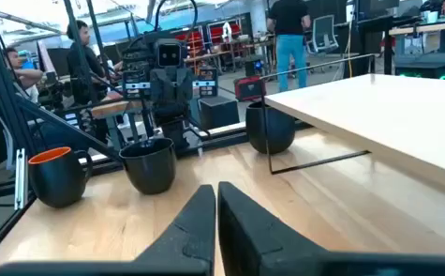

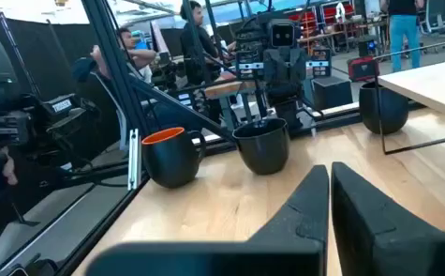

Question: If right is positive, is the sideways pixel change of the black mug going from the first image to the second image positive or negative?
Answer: positive

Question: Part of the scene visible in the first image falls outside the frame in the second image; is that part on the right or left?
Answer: right

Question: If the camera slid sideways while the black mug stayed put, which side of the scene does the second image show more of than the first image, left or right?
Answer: left

